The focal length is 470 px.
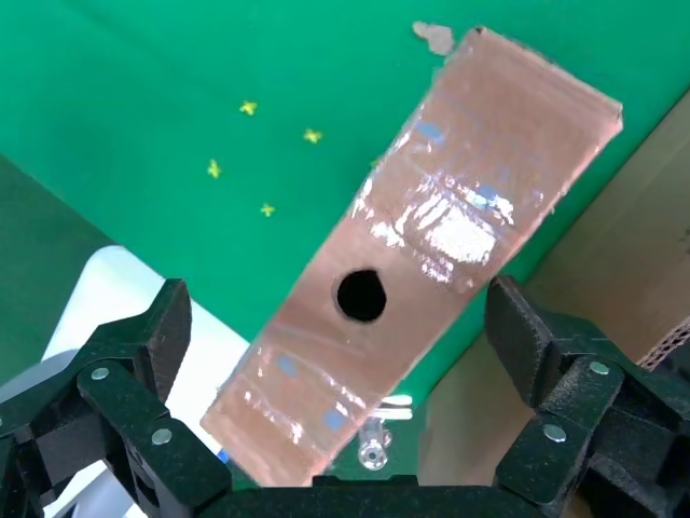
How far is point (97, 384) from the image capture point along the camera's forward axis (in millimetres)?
92

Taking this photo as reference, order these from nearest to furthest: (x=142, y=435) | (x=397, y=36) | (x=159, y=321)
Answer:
(x=142, y=435) < (x=159, y=321) < (x=397, y=36)

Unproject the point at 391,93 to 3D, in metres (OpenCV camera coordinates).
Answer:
(0.034, -0.123, 0.354)

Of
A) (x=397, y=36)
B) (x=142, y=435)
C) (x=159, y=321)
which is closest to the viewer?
(x=142, y=435)

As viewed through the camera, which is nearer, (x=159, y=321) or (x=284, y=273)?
(x=159, y=321)

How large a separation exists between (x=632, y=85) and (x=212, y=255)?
0.34 metres

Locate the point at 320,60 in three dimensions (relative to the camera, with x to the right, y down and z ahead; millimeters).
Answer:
(-19, -151, 359)

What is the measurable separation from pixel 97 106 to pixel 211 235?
6.23 inches

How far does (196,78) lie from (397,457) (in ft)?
1.24

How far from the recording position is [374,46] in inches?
13.70

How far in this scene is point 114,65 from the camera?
0.40 metres

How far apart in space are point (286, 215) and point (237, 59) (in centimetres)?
13.1

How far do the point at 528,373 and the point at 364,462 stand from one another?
0.36 m

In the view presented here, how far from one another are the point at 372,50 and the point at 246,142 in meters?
0.12

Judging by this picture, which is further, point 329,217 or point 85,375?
point 329,217

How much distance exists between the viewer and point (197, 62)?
38.1cm

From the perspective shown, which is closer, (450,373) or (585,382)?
(585,382)

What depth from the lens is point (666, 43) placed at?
308 mm

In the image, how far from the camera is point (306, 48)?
0.36 meters

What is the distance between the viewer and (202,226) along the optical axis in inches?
16.59

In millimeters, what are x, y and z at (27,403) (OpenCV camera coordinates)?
(-63, 29, 88)

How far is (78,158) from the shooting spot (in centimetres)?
43.2

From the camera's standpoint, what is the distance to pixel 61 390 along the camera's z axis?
3.65 inches
